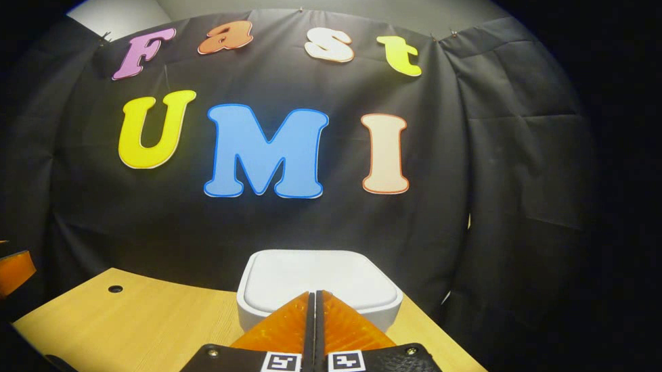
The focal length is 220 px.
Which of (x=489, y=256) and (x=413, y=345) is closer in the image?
(x=413, y=345)

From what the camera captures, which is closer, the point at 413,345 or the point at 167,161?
the point at 413,345

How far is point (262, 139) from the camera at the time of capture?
57.6 centimetres

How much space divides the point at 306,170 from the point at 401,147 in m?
0.33

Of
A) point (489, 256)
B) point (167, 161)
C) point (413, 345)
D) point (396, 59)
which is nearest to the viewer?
point (413, 345)

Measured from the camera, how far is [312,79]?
0.61 metres

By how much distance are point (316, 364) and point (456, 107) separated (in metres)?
0.97

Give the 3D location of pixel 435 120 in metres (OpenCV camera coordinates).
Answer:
(0.399, -0.290, 0.716)

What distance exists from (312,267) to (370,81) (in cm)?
68.0

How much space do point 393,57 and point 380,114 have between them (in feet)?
1.08

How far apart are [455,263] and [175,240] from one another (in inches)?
41.74

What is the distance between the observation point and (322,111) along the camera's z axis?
0.62 meters

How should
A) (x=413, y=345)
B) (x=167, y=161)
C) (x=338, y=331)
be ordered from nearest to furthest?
(x=413, y=345) < (x=338, y=331) < (x=167, y=161)

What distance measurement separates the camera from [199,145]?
53.1 cm

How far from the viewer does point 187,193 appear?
52.6 centimetres

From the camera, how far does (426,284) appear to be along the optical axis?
2.390ft

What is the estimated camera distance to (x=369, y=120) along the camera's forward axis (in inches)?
25.81

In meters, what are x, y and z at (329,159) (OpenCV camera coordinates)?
(-0.002, -0.089, 0.628)

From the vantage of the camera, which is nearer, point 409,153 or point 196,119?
point 196,119

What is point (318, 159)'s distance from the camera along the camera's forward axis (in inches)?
24.39

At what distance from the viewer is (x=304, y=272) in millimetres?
274

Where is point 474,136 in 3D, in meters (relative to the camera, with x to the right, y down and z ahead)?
(0.580, -0.236, 0.710)

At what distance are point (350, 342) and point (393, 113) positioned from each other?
28.88 inches
